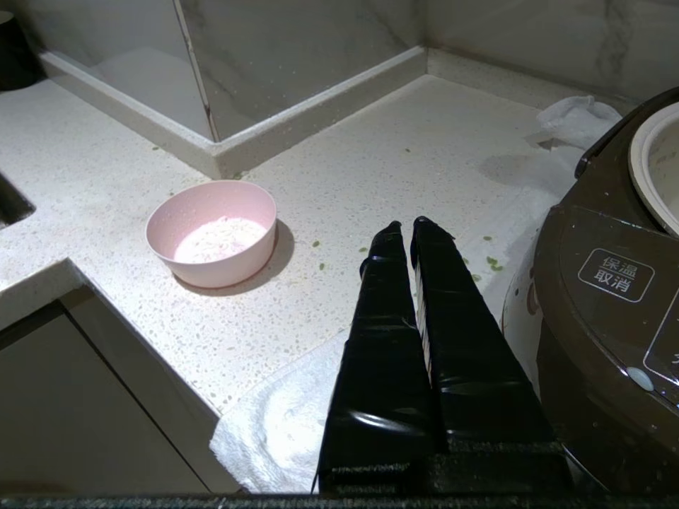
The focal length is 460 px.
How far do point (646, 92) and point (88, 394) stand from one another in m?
0.81

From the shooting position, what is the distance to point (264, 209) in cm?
47.1

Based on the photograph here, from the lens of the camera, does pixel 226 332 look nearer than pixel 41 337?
Yes

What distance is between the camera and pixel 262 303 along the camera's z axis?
41.7cm

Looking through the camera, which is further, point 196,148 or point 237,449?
point 196,148

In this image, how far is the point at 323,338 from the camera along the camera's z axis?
1.255 feet

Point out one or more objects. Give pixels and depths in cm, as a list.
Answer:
- dark brown rice cooker (667, 339): 13.4 cm
- pale pink bowl (212, 232): 48.8 cm

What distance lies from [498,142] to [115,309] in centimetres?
48.2

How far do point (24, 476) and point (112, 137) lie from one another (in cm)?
44.1

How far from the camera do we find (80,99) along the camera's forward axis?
749 millimetres

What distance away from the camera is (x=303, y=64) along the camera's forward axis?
0.58m

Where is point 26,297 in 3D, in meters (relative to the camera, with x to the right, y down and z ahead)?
(-0.305, 0.042, 0.473)

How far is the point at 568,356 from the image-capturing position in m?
0.15

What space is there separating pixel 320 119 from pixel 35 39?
20.70 inches

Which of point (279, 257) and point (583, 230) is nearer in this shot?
point (583, 230)

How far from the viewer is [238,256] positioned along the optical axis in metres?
0.40

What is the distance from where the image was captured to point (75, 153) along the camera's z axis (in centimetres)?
63.2

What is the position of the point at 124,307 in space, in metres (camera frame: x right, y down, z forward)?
(-0.192, 0.049, 0.428)
